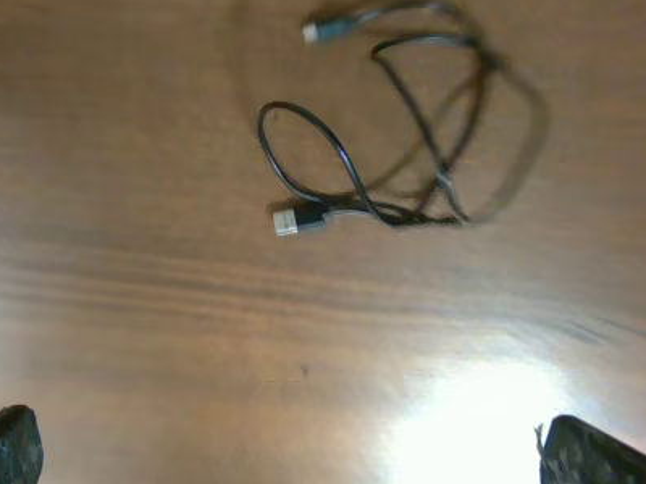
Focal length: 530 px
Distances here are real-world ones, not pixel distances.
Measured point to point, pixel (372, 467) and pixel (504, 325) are five inches apart.
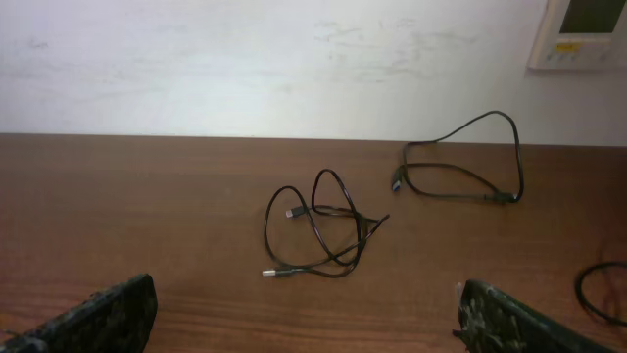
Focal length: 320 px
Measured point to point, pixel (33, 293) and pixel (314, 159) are sixteen inches apart.
